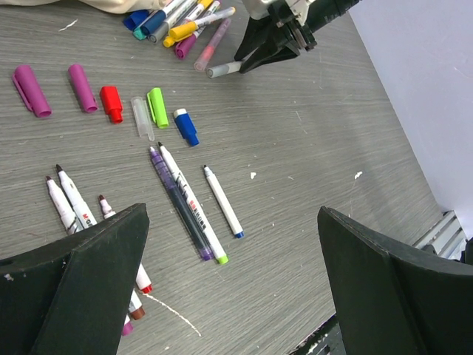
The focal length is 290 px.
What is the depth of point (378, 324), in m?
0.086
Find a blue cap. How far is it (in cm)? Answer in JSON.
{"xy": [185, 123], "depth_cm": 30.1}
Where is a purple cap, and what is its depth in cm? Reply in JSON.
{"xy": [24, 78], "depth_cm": 22.6}
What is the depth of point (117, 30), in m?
0.302
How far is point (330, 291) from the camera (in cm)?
36.0
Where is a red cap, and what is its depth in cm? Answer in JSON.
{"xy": [109, 92], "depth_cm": 26.2}
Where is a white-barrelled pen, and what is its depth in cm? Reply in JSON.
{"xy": [232, 220], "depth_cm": 30.1}
